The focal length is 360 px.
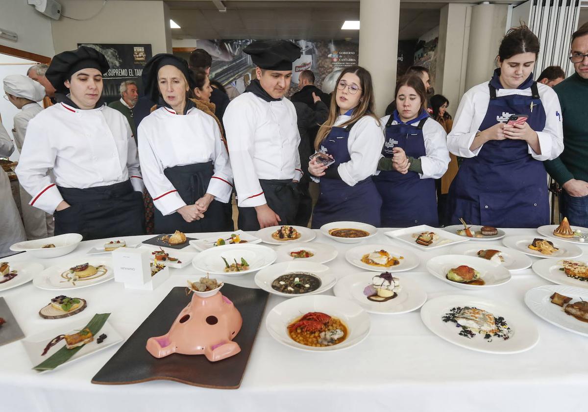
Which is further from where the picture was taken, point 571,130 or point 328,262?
point 571,130

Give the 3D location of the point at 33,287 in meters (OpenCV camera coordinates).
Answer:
(-0.98, 0.31, 1.35)

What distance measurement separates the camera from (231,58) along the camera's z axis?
30.1ft

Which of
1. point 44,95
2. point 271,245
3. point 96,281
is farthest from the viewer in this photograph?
point 44,95

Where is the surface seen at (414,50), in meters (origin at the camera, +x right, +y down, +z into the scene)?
(3.15, -4.04, 9.38)

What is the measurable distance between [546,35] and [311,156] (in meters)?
6.08

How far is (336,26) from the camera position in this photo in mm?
8203

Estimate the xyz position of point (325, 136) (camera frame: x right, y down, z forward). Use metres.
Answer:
(0.21, -0.47, 2.42)

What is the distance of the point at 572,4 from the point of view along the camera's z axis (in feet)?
19.6

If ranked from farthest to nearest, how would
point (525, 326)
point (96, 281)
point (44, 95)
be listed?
point (44, 95), point (96, 281), point (525, 326)

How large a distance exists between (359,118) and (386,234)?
0.83m

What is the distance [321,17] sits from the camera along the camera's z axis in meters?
7.56

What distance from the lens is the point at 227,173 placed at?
2420 mm

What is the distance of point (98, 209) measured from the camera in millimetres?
2164

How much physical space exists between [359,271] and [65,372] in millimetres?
1011

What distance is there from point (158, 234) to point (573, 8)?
24.8 ft

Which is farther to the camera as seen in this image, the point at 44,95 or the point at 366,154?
the point at 44,95

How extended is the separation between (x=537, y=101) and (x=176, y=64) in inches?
85.8

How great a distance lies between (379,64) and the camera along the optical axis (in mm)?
4176

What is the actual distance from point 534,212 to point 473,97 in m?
0.82

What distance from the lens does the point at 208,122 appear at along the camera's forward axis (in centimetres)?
237

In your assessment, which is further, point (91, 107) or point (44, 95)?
point (44, 95)

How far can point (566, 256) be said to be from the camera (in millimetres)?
1540
